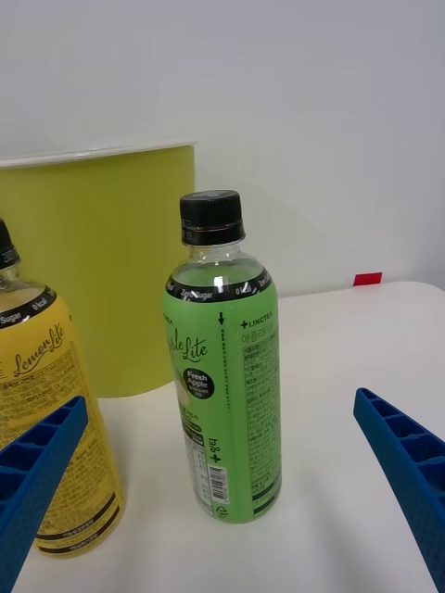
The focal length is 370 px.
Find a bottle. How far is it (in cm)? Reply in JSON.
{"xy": [222, 318], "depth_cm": 17.0}
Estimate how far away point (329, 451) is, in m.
0.285
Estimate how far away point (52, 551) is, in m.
0.219
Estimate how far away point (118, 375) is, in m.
0.357
